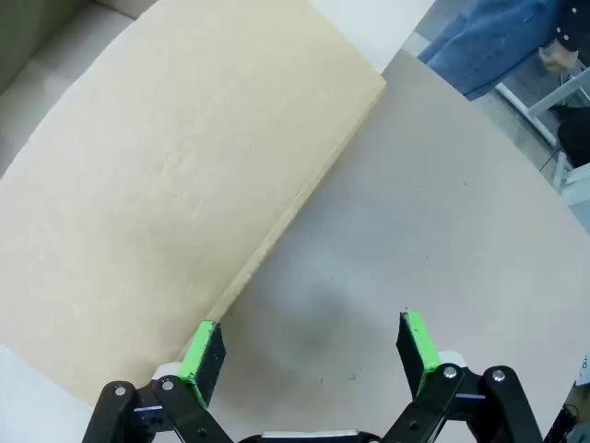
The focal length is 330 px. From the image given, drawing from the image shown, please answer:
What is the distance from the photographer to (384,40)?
18.3 cm

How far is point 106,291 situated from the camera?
0.419 feet

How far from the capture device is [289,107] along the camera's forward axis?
0.500 ft

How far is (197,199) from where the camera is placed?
140mm

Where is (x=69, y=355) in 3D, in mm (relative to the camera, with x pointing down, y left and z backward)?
(58, 104, -122)

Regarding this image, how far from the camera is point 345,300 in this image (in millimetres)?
262

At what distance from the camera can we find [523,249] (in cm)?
29.2

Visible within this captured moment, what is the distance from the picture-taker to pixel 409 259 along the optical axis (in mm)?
274

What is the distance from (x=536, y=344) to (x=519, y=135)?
4.697ft

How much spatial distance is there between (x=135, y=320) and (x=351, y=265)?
178mm

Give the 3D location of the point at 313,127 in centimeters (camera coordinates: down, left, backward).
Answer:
(-4.9, -0.9, -15.8)

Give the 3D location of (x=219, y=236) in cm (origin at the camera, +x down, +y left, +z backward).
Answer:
(0.3, 3.3, -14.5)

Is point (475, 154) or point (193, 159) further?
point (475, 154)

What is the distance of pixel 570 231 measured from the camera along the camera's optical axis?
12.08 inches

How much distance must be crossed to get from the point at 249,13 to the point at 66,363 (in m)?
0.19

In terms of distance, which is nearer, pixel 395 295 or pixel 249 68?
pixel 249 68

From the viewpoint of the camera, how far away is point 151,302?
13.6 cm

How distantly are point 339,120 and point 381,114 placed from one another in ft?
0.49

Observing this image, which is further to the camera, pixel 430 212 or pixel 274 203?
pixel 430 212

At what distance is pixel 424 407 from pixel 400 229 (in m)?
0.21

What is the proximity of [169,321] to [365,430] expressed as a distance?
20.4 cm
